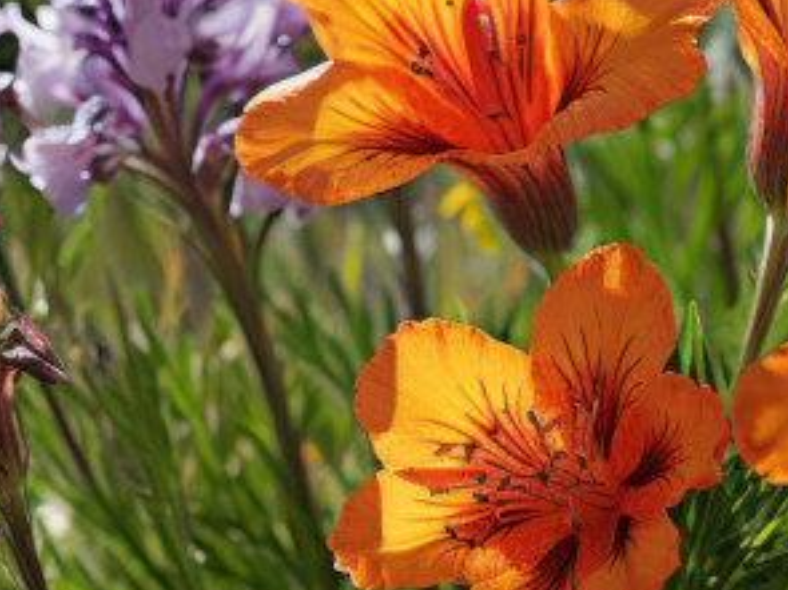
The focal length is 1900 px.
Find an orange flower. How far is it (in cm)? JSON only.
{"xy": [468, 54], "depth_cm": 22.9}
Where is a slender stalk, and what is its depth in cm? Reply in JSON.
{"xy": [289, 452], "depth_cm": 26.8}
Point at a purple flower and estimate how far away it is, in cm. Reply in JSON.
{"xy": [156, 4], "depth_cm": 23.8}
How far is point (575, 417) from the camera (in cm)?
22.4
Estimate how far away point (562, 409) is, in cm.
22.4
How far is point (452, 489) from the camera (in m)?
0.224
